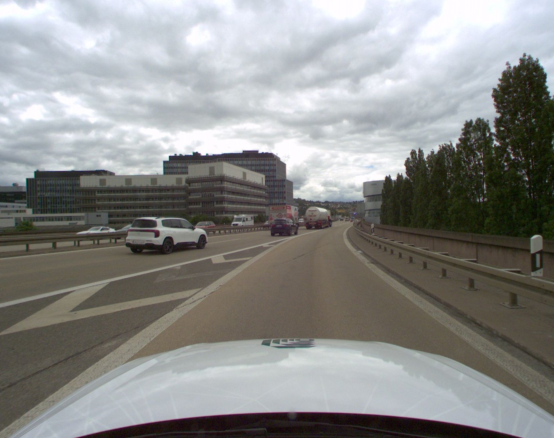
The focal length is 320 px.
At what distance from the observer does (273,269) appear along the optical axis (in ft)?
33.6

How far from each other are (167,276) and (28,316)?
3701 mm

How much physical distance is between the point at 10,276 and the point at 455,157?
40581 mm

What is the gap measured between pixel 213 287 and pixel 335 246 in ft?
39.3

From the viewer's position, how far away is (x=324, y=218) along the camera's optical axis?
5438cm

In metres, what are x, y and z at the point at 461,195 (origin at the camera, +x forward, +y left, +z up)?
(35.36, -20.50, 2.50)

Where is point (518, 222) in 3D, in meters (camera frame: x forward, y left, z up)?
(24.69, -18.76, -0.26)

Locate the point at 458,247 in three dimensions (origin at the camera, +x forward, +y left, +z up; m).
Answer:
(9.26, -5.25, -0.82)

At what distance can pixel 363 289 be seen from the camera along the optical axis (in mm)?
7139

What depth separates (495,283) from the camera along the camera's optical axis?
201 inches

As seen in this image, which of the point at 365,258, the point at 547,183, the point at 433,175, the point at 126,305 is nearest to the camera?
the point at 126,305

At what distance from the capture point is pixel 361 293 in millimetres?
6796

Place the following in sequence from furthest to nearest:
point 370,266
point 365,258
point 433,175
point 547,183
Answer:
point 433,175 > point 547,183 > point 365,258 > point 370,266

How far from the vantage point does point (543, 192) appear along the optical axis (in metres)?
24.5

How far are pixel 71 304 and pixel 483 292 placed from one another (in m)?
7.75

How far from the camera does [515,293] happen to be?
462 cm

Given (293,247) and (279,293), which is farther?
(293,247)

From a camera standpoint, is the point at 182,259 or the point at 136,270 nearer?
the point at 136,270

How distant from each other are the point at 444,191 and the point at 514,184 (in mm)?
19171

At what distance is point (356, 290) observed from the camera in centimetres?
703

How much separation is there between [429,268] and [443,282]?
6.21 feet

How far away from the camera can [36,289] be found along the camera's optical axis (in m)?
7.33

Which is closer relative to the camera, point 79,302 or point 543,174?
point 79,302
